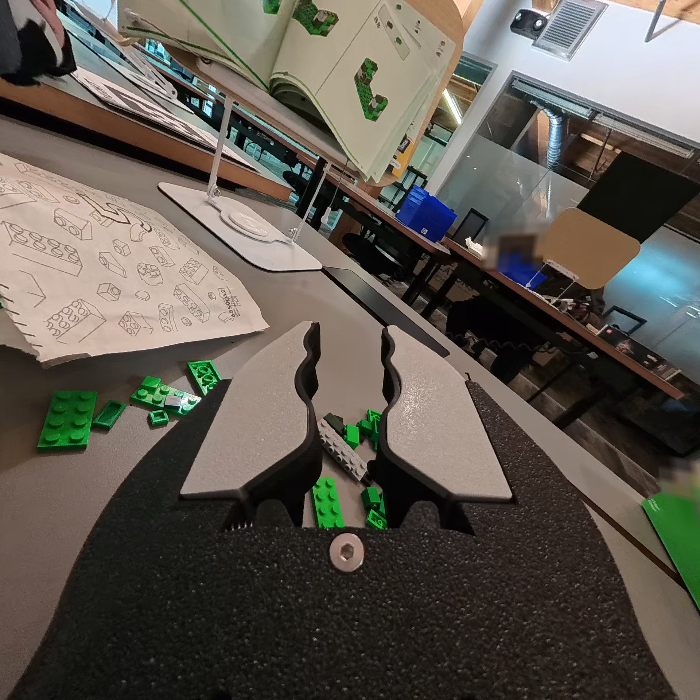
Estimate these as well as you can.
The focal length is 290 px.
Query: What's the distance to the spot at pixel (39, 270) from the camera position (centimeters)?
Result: 13.9 cm
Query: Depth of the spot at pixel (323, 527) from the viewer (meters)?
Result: 0.160 m
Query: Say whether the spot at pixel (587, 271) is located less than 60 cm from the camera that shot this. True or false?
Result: False
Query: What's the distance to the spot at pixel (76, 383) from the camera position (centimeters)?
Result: 15.5 cm
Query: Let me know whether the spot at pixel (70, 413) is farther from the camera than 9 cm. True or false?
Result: True
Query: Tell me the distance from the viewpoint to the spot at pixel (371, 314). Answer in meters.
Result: 0.467 m
